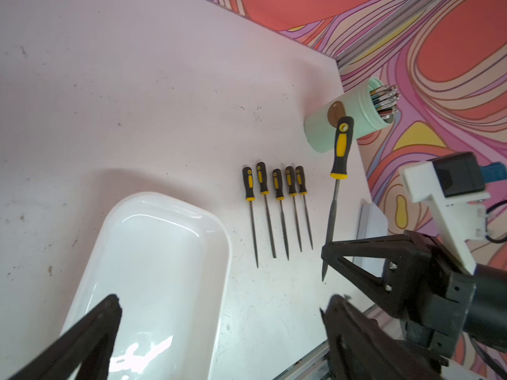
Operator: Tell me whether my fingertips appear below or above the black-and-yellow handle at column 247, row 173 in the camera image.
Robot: In the camera image, the fingertips are below the black-and-yellow handle at column 247, row 173.
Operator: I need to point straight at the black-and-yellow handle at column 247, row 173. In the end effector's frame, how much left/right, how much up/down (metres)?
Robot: The gripper should go 0.049 metres right and 0.073 metres down.
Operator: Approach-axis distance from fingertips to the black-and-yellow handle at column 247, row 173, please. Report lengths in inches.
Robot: Close to 12.2 inches.
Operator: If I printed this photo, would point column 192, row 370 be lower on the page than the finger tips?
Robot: Yes.
